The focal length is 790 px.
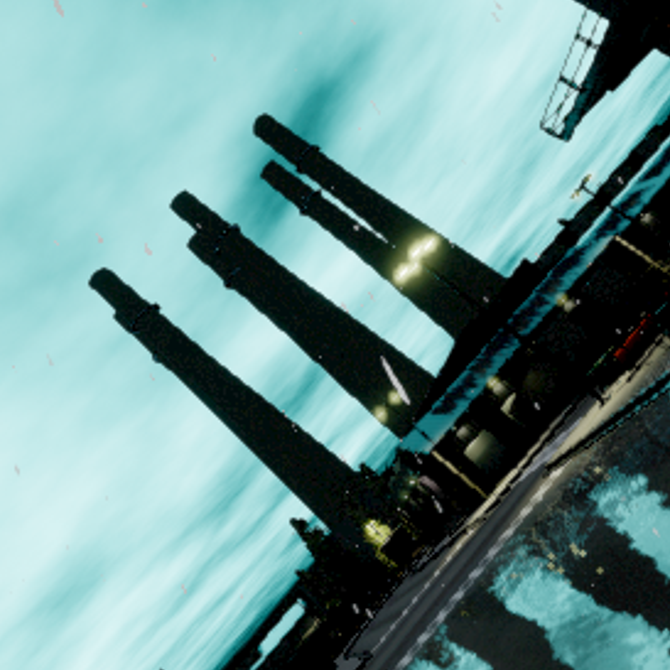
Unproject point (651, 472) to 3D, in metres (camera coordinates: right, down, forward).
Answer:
(6.20, 2.69, 15.76)

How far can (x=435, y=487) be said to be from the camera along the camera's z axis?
69733mm

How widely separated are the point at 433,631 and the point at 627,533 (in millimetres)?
16768

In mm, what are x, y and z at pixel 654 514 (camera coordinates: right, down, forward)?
(5196, 2920, 13112)

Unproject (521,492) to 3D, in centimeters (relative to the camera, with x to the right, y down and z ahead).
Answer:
(949, 800, 4059)

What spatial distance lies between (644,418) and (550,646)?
1102cm

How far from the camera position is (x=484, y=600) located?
23096 mm

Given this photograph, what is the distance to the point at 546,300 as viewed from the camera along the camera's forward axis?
217ft

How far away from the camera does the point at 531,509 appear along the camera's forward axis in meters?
30.3

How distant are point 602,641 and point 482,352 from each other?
58.5 m

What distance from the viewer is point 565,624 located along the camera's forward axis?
1280cm

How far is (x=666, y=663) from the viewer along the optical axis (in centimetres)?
811

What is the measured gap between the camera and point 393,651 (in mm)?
37168

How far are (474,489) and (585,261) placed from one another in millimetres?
21658

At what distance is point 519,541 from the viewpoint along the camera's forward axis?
86.3 ft

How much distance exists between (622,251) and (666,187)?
873 centimetres

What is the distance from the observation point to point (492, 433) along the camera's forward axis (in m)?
66.3
